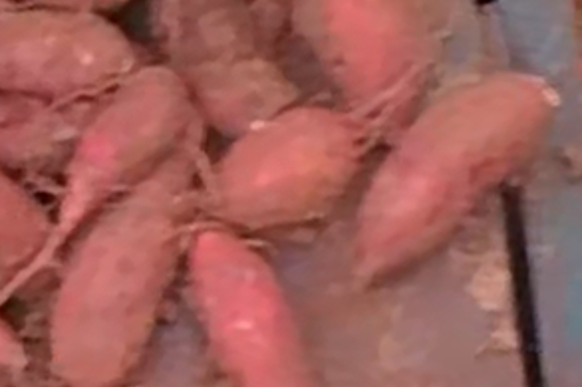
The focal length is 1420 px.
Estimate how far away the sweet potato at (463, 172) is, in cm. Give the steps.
Edge pixels: (546, 81), (354, 273)
Real size ≈ 12.2 cm
Apparent size = √((546 − 354)² + (273 − 81)²) = 272 px
Depth = focal length × real size ÷ apparent size = 1420 × 12.2 ÷ 272 = 63.7 cm
